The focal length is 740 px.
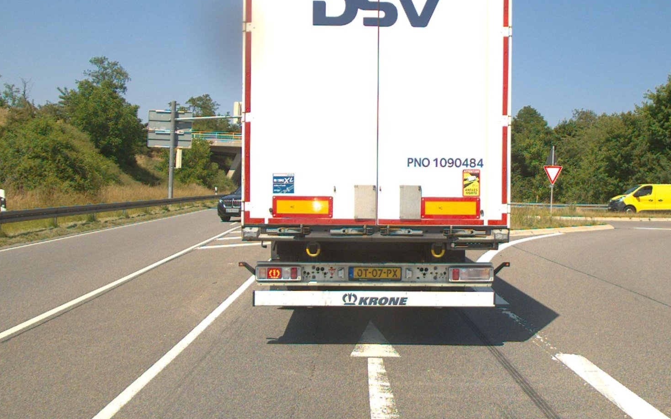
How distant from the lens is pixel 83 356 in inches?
270

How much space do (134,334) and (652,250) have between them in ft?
53.7

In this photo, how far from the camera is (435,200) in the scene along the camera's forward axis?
6.94 metres

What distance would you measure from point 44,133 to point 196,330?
31217 millimetres

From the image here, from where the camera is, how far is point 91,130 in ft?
236

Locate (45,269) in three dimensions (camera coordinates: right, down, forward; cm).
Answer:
(-519, 102, 1360)

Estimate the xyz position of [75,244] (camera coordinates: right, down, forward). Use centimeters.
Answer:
(-663, 84, 1932)

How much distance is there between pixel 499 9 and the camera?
22.6 feet

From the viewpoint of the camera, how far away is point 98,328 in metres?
8.20

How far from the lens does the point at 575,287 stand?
11501 mm

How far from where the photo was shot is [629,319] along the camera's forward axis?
8.73 m

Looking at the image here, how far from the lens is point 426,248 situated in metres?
8.94

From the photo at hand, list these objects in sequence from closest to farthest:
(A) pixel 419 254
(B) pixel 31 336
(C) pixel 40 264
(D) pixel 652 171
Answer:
1. (B) pixel 31 336
2. (A) pixel 419 254
3. (C) pixel 40 264
4. (D) pixel 652 171

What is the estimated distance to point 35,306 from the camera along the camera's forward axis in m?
9.57

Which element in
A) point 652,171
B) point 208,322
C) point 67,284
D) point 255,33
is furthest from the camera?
point 652,171

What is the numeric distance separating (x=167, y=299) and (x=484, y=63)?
5311 mm

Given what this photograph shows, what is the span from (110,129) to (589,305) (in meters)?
66.6

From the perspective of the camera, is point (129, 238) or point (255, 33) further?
point (129, 238)

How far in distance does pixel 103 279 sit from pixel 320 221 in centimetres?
652

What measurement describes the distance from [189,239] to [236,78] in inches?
590

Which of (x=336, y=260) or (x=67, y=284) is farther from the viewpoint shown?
(x=67, y=284)

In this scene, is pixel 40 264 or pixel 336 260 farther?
pixel 40 264

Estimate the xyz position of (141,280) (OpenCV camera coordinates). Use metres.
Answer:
(-3.12, 1.08, 12.15)
